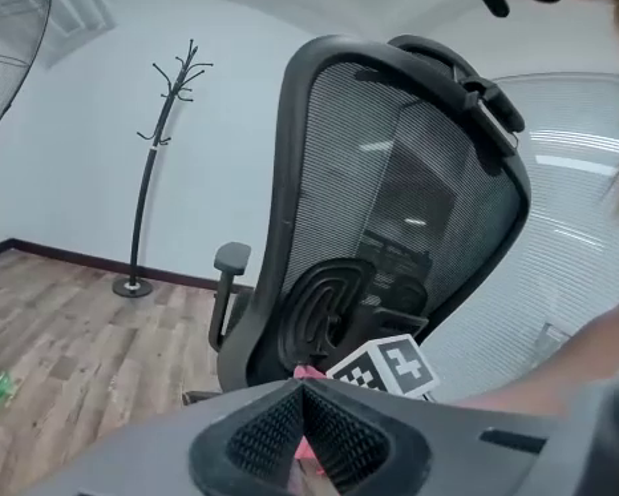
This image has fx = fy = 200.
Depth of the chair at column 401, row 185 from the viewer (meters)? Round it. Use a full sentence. The camera sees the chair at column 401, row 185 at a depth of 0.28 m.
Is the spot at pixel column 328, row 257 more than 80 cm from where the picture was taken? no
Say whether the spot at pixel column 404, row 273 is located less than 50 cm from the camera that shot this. yes
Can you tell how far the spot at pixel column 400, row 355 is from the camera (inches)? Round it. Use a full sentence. From the viewpoint of this photo, the spot at pixel column 400, row 355 is 7 in away.
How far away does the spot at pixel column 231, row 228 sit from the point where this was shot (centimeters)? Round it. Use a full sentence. Looking through the camera, the spot at pixel column 231, row 228 is about 153 cm away.
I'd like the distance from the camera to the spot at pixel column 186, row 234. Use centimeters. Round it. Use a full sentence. The camera sees the spot at pixel column 186, row 234 at a depth of 142 cm.
